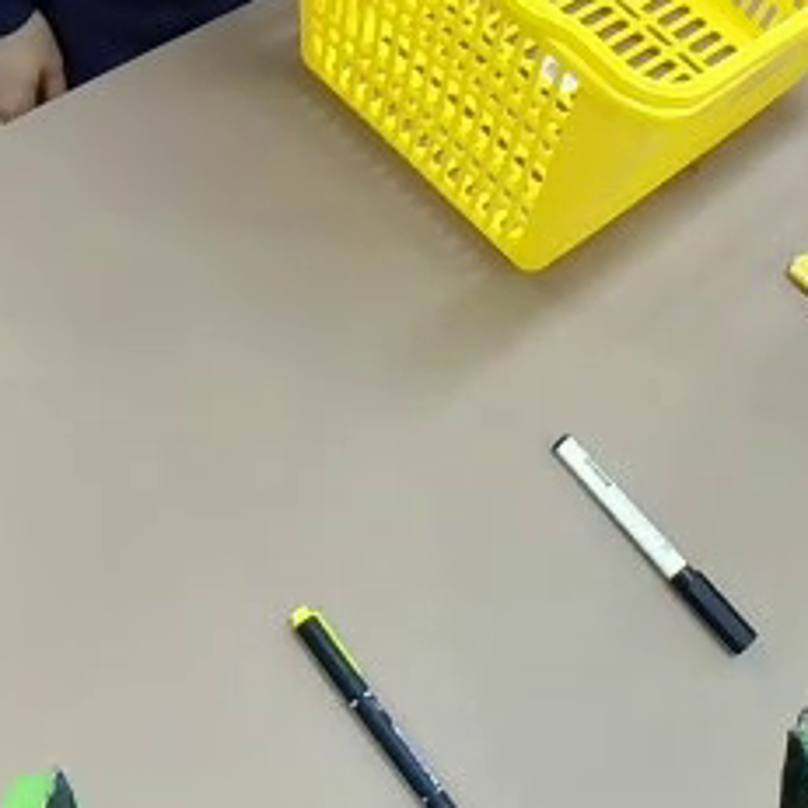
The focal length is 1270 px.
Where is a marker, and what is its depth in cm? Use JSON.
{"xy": [690, 585], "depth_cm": 58.8}
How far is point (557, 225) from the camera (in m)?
0.616
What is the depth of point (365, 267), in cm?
65.1
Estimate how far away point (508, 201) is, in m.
0.617
